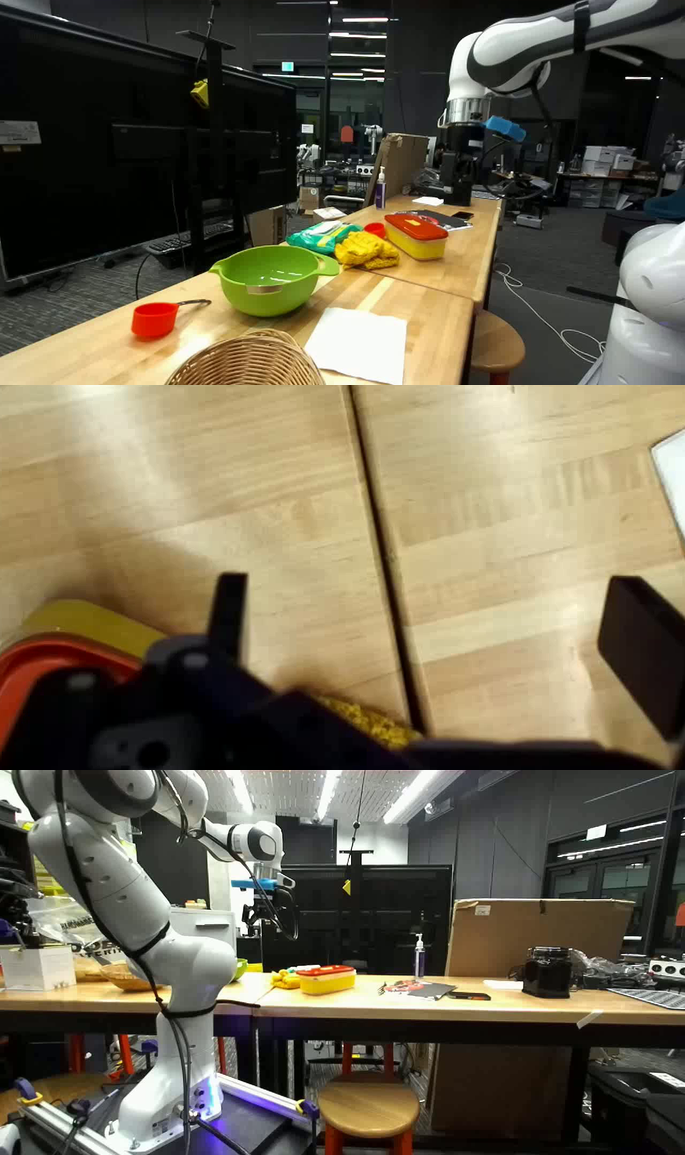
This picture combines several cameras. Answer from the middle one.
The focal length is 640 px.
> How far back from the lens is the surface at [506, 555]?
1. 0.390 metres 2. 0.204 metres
1. 0.390 metres
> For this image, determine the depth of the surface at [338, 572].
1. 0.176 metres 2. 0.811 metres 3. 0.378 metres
3. 0.378 metres
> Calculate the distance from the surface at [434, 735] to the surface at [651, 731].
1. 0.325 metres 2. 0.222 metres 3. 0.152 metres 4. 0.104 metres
3. 0.152 metres
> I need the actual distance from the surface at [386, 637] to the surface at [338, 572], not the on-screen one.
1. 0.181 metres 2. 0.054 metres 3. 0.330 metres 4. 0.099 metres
2. 0.054 metres
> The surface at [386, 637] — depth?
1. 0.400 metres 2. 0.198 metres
1. 0.400 metres
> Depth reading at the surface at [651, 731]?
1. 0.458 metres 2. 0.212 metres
1. 0.458 metres
